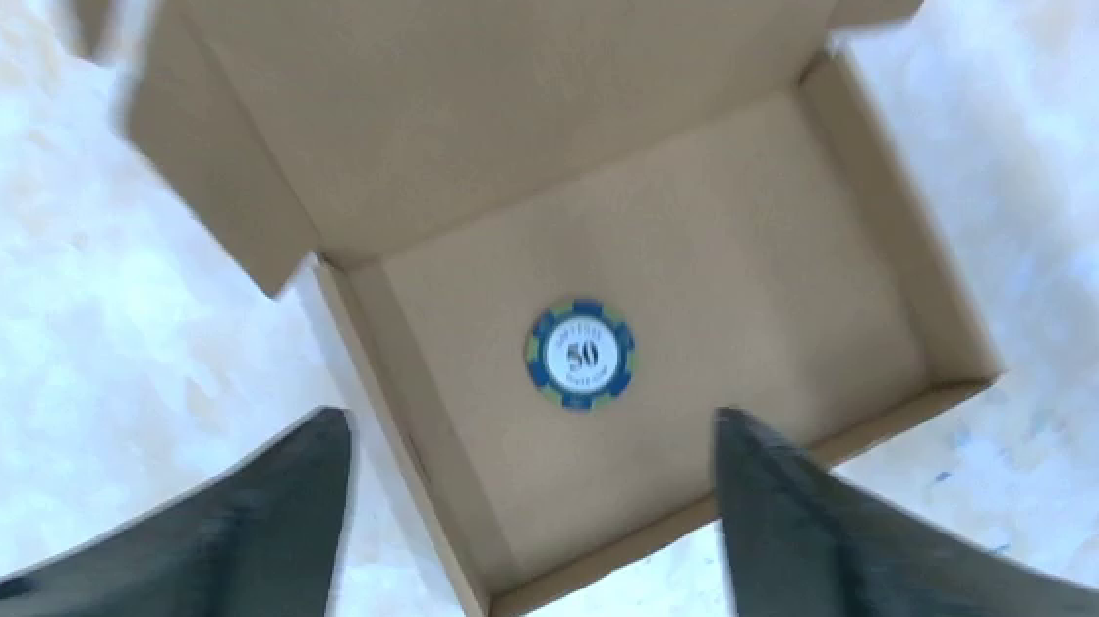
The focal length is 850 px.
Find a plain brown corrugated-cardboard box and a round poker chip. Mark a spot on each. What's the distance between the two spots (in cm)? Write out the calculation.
Plain brown corrugated-cardboard box: pixel (496, 95), depth ≈ 23.5 cm
Round poker chip: pixel (577, 352), depth ≈ 31.1 cm
Gap in the image plane ≈ 7.8 cm
Depth gap = 31.1 - 23.5 = 7.6 cm
Straight-line distance = √(gap in the image plane² + depth gap²) = √(7.8² + 7.6²) = 10.9 cm
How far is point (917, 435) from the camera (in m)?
0.319
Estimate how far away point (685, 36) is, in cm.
25.3
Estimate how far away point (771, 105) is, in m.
0.330
